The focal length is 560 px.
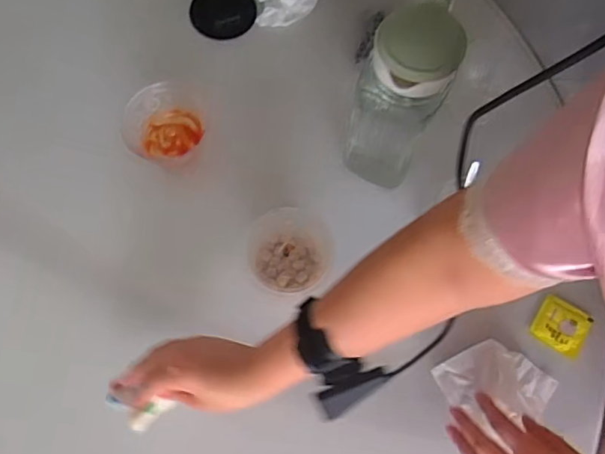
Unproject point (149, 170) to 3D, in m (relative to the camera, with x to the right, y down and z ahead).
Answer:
(-0.186, -0.069, 0.672)

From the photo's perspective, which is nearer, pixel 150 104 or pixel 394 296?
pixel 394 296

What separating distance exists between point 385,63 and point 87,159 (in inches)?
15.16

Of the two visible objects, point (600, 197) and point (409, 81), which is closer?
point (600, 197)

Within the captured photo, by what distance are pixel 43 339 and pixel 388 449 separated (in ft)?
1.37

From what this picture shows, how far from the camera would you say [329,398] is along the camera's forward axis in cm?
49.9

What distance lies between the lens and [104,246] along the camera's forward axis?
671 mm

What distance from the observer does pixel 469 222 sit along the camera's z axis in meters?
0.39

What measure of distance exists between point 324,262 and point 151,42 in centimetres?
37.3

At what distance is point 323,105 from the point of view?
27.79 inches

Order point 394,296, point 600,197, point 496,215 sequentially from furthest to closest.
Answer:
1. point 394,296
2. point 496,215
3. point 600,197

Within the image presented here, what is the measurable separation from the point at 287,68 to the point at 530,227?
1.595 ft

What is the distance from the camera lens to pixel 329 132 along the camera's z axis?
703mm

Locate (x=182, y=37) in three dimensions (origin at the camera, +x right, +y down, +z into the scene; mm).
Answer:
(-161, -253, 744)

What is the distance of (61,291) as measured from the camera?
0.66 meters

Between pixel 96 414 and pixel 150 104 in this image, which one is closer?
pixel 96 414

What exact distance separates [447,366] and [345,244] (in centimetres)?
18.5

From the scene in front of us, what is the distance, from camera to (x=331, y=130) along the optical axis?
0.70 metres

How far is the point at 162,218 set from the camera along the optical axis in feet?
2.24

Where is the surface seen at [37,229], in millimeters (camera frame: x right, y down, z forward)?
(-318, 4, 661)

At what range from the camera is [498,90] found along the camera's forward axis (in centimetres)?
71.7

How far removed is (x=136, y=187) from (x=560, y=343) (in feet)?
1.74

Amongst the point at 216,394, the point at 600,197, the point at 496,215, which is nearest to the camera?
the point at 600,197
